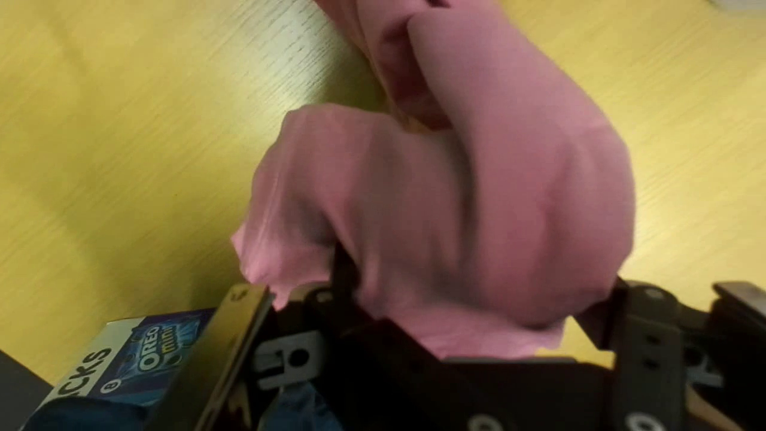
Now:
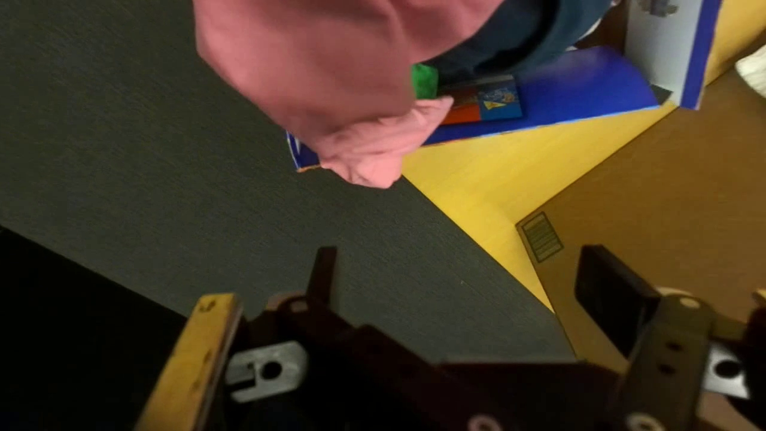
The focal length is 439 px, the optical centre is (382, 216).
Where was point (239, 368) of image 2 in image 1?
on the gripper
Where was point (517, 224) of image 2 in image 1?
out of view
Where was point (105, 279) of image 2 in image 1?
out of view
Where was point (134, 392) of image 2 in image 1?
out of view
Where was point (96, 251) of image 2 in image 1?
out of view
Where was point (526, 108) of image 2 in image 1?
out of view
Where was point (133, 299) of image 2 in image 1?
out of view
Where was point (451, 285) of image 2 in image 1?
out of view
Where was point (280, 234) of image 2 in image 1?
out of view
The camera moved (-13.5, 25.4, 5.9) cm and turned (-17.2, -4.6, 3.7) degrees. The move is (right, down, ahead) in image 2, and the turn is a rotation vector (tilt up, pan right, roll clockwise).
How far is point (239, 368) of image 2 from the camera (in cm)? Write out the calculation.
Match in image 1: it moves with the camera, so can't triangulate
Depth by eye ≈ 10.9 cm
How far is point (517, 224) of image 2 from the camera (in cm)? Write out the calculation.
Match in image 1: out of view, so can't triangulate
Depth by eye ≈ 64.2 cm
